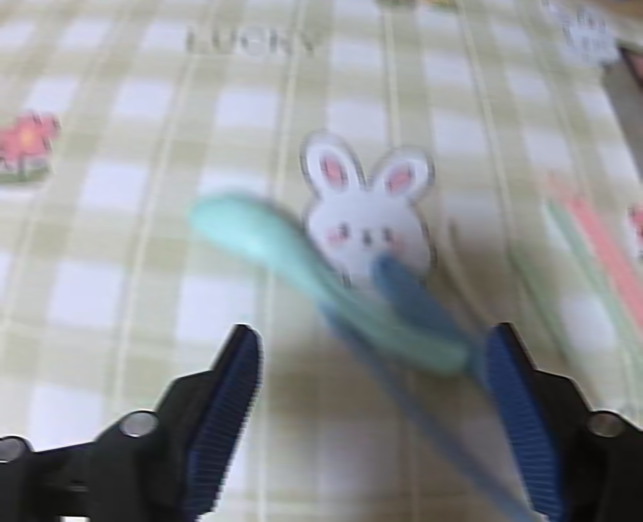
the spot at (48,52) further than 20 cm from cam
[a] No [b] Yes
[b]

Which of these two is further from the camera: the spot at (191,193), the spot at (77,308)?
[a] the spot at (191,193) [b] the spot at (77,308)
[a]

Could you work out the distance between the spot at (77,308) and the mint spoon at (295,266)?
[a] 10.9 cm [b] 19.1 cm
[a]

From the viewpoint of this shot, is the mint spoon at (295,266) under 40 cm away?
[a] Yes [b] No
[a]

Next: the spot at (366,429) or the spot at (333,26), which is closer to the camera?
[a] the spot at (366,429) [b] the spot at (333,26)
[a]

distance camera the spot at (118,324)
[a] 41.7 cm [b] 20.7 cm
[b]

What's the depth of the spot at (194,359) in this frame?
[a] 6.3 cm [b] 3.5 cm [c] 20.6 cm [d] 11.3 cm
[c]

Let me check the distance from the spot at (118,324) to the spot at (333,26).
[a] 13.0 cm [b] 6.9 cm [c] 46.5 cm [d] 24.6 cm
[d]

